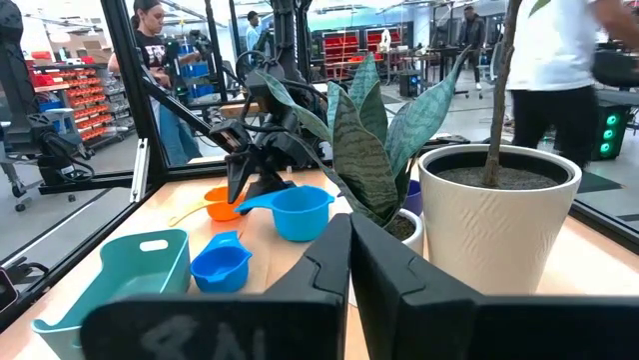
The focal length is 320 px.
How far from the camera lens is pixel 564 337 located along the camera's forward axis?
3.4 cm

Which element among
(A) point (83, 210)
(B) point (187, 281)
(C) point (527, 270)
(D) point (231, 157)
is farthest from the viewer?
(A) point (83, 210)

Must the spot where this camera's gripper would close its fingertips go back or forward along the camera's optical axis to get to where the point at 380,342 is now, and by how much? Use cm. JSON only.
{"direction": "back", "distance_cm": 3.5}

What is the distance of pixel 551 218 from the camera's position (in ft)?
0.826

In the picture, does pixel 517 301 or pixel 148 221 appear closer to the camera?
pixel 517 301

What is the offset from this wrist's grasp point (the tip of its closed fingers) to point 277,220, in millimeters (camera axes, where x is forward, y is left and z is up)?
(355, 68, -40)

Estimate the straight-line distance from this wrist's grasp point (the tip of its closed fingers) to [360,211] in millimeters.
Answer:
211

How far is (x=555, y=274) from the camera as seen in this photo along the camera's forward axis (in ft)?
1.170

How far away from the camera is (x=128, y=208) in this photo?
652 mm

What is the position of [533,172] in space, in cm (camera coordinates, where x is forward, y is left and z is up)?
(32.1, -21.8, 0.8)

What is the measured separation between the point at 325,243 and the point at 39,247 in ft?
9.914

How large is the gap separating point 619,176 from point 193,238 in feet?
13.926

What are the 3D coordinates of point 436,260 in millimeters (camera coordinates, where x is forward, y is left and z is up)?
(319, -119, -80)

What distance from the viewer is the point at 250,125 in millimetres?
503

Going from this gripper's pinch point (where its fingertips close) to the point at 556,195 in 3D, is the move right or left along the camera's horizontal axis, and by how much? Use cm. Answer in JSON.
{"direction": "right", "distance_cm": 17.1}

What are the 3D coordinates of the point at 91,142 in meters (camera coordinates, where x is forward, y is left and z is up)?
(4.264, 3.028, 0.503)

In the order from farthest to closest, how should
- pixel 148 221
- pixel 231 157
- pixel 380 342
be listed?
pixel 148 221, pixel 231 157, pixel 380 342

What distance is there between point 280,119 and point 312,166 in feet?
0.815

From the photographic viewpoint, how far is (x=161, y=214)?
2.008 ft

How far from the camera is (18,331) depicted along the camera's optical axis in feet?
1.128

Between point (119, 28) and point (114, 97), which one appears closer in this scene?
point (119, 28)

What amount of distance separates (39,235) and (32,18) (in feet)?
10.012

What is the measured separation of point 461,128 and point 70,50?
5.123 meters

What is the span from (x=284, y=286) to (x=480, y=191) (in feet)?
0.761

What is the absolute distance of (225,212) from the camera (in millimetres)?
544

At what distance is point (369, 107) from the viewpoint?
1.061ft

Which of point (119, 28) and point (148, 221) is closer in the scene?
point (148, 221)
